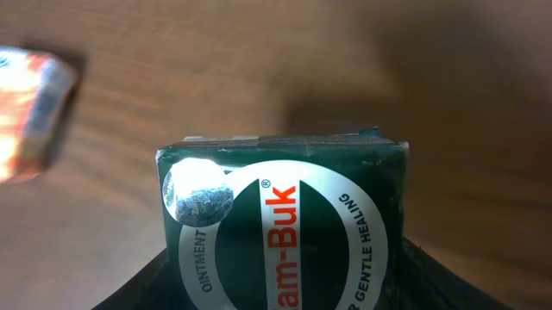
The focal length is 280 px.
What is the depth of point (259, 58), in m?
0.176
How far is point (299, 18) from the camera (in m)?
0.178
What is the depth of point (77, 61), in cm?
18.5
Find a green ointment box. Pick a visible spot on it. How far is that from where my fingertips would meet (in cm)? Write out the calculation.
Where the fingertips would meet: pixel (272, 256), depth ~ 9.5 cm
Green ointment box: pixel (282, 207), depth ~ 6.8 cm
Forward = object depth - fingertip depth = 6.8 - 9.5 = -2.7 cm
Right of the fingertips ~ 0.2 cm
Down from the fingertips ~ -2.2 cm
Distance = sqrt(forward**2 + right**2 + down**2) = sqrt((-2.7)**2 + 0.2**2 + (-2.2)**2) = 3.5 cm
